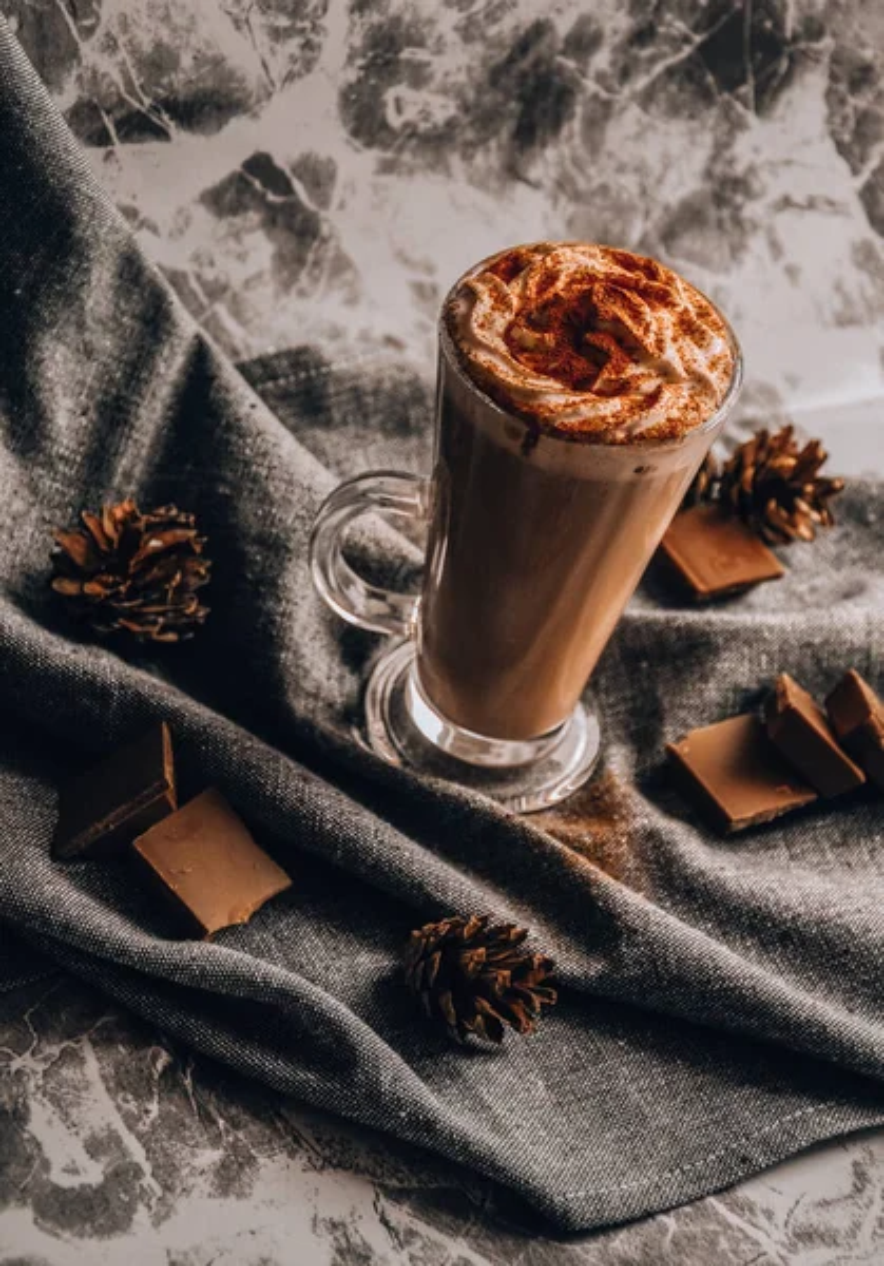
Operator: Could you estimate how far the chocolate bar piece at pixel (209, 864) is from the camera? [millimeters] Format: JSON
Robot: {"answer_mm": 589}
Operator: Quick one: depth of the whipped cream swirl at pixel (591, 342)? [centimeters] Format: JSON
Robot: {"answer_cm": 54.0}
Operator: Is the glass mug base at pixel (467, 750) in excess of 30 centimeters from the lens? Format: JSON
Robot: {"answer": true}
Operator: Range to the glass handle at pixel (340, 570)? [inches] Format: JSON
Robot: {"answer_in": 24.4}
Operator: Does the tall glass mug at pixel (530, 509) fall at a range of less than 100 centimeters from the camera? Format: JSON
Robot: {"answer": true}
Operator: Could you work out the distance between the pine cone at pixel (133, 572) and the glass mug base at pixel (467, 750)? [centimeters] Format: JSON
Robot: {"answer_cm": 11.3}
